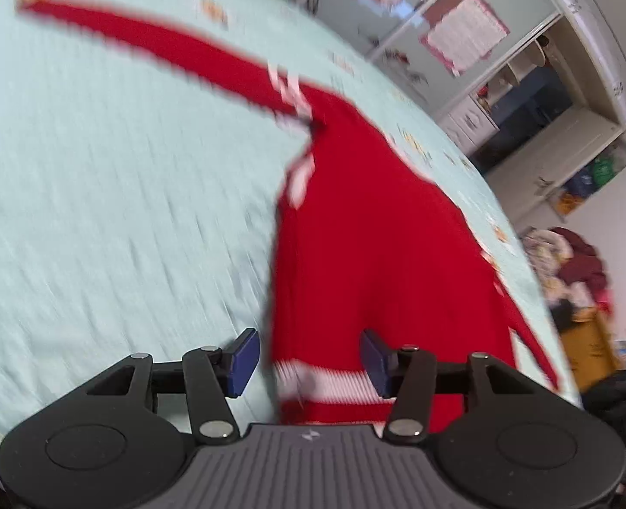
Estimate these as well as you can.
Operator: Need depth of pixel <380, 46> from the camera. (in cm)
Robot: Estimated at 194.9 cm.
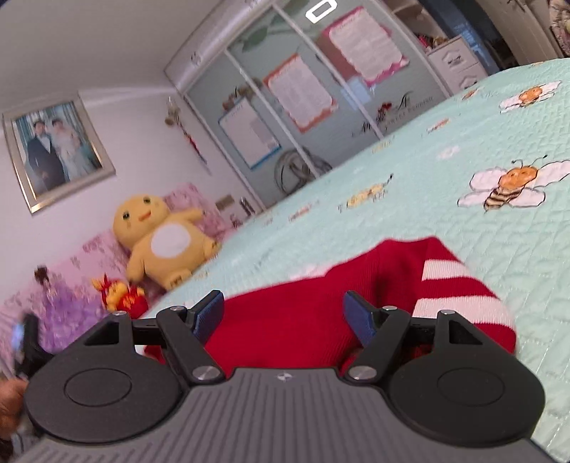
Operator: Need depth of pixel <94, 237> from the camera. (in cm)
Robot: Estimated at 123.7 cm.
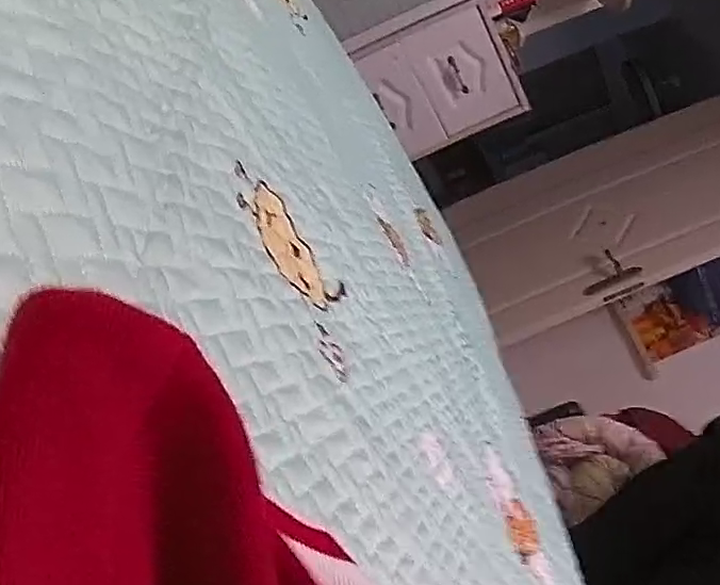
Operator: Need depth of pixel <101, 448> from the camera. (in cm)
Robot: Estimated at 16.1 cm.
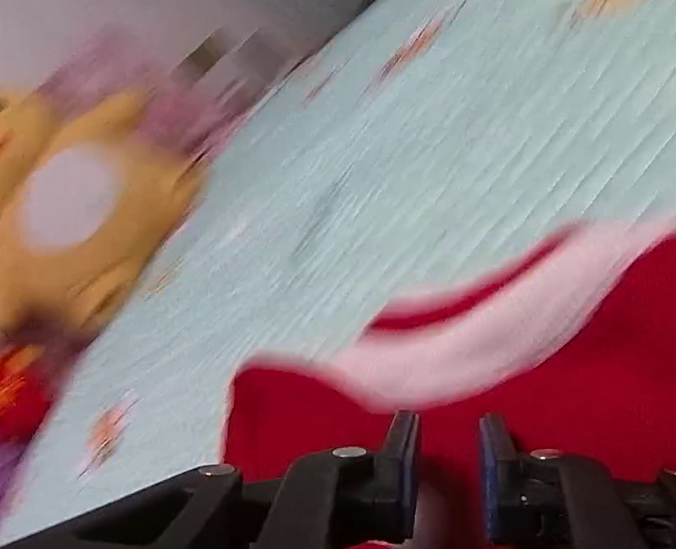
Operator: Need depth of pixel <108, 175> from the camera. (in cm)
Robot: Estimated at 116.4 cm.
